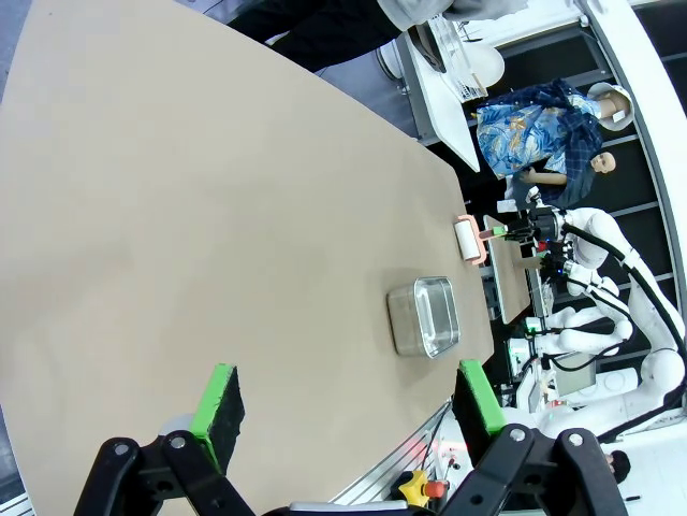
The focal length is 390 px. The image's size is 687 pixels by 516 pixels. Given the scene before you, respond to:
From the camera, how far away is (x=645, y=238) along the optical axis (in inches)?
145.59

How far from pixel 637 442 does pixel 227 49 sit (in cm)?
487.0

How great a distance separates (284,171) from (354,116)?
0.27 metres

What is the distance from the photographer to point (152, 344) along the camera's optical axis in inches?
10.94

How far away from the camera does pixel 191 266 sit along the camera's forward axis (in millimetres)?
326

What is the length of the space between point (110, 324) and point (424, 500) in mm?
768

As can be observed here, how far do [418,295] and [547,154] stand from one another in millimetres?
1516

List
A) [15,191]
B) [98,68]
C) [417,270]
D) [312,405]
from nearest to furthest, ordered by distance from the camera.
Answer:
[15,191]
[98,68]
[312,405]
[417,270]

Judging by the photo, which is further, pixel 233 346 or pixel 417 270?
pixel 417 270

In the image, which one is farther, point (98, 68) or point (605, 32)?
point (605, 32)

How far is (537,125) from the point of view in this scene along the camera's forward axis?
5.510 feet

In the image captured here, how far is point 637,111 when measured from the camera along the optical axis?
3.43 metres

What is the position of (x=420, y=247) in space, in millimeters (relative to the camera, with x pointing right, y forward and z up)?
(157, 774, 32)

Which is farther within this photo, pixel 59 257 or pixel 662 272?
pixel 662 272

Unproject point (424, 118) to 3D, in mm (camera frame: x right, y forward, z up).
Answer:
(281, 1248, 494)

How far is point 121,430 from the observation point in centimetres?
23.6

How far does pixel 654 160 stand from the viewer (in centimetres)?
340.4

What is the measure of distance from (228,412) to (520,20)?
577.5cm

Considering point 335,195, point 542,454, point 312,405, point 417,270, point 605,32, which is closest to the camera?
point 542,454

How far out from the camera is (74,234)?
239 mm

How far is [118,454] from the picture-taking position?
0.09 meters

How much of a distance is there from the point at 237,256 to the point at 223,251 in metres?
0.02

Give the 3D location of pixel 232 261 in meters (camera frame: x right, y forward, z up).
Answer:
(-0.106, 0.368, 0.002)
